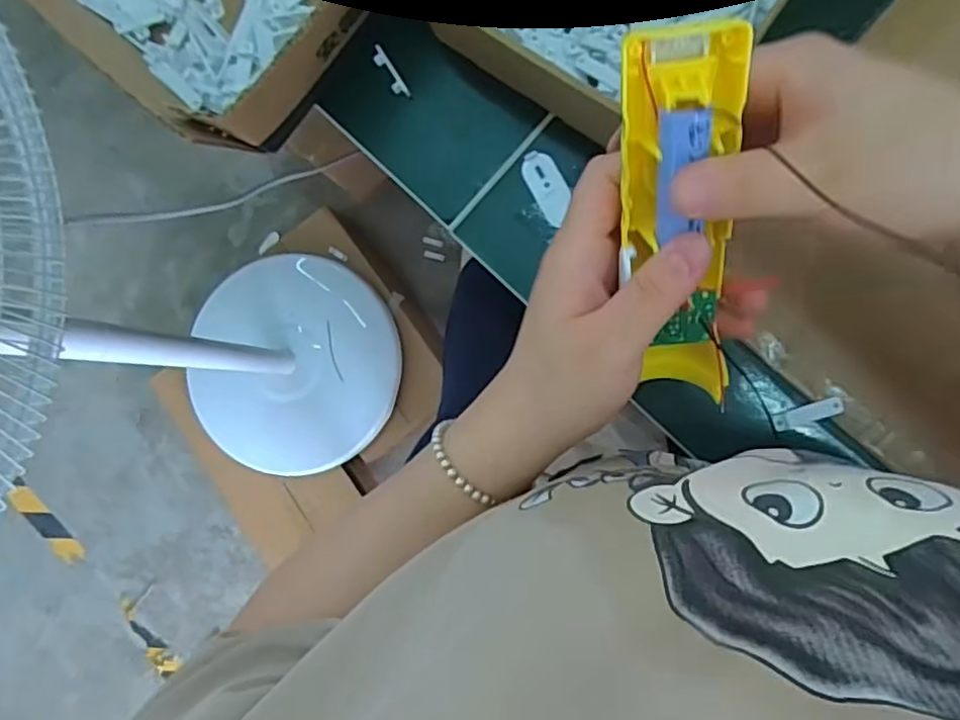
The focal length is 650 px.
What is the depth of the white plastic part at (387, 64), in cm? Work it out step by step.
Opposite edges: (375, 44), (407, 97)
Actual size ≈ 3.8 cm
Size in pixels = √((407 − 375)² + (97 − 44)²) = 62 px
Depth = focal length × actual size ÷ size in pixels = 650 × 3.8 ÷ 62 = 39.8 cm
